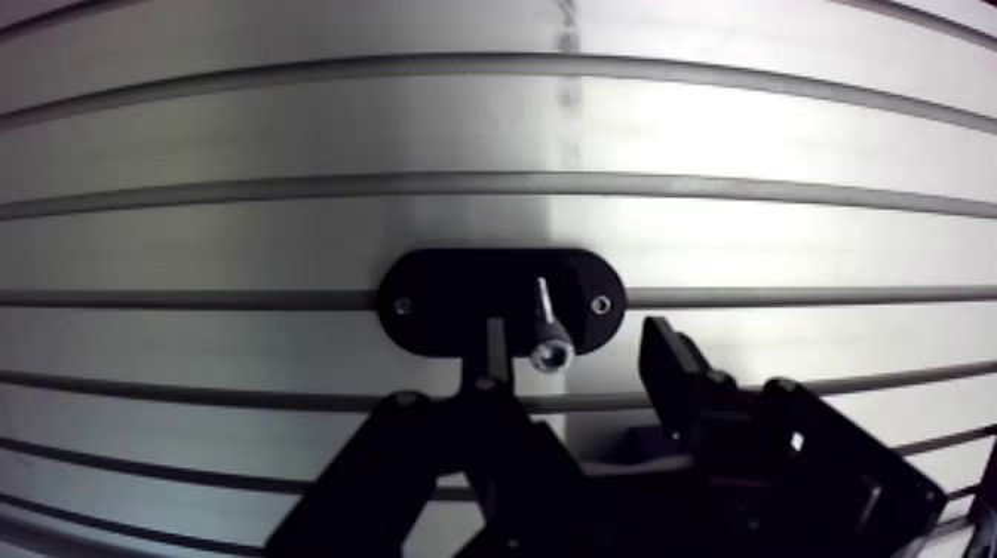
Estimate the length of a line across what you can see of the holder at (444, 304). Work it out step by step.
Actual span: about 10.7 cm
Edges: (373, 302), (626, 302)
Span in pixels = 626 - 373 = 253 px
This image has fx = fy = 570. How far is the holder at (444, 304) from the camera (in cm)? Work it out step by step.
Distance = focal length * actual span / span in pixels = 570 * 10.7 / 253 = 24.1 cm
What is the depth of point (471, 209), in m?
0.236
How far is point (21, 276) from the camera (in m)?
0.243
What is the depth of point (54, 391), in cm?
26.0
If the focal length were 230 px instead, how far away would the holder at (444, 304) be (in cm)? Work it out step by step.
Distance = focal length * actual span / span in pixels = 230 * 10.7 / 253 = 9.7 cm
